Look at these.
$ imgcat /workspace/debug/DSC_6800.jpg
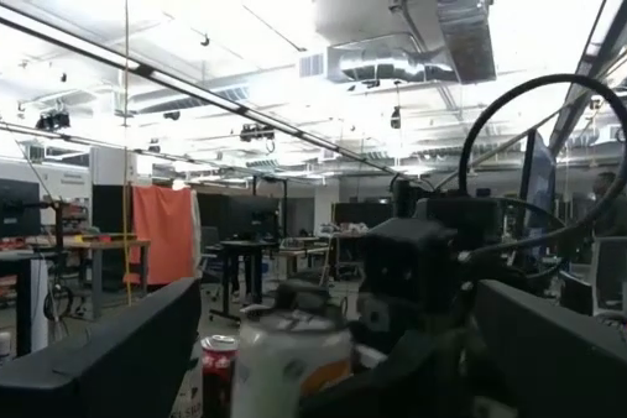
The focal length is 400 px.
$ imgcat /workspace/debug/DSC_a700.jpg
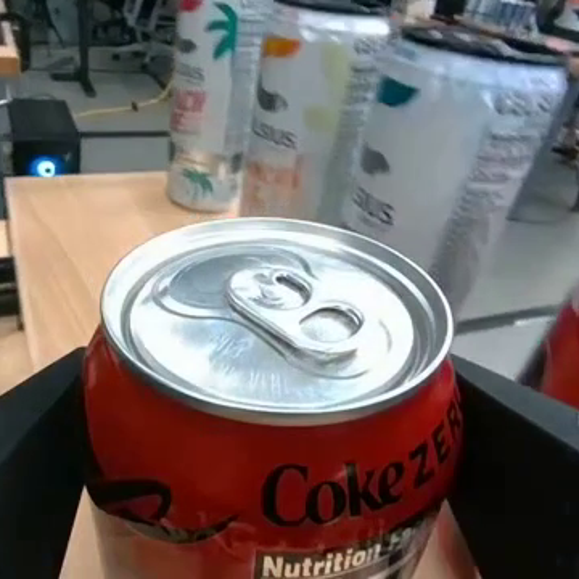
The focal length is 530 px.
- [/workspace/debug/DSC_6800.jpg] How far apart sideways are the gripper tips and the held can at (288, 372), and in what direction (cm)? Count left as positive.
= +1.6
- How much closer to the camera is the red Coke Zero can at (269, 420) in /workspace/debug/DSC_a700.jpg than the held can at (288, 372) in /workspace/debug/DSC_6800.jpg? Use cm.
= 10.9
